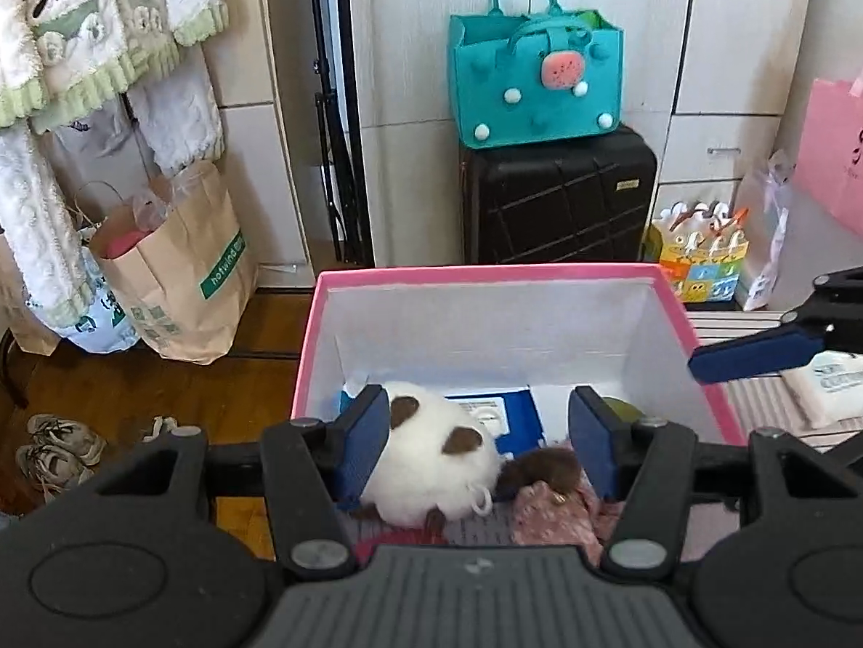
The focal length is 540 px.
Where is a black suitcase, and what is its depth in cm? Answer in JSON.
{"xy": [563, 201], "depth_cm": 94.8}
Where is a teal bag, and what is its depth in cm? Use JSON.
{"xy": [538, 76], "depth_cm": 84.0}
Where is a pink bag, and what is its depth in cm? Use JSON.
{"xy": [861, 142], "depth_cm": 83.7}
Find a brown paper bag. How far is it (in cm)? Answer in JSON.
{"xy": [183, 286], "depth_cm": 90.3}
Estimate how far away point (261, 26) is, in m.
0.952
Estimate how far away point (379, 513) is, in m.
0.252
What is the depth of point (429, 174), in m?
1.119
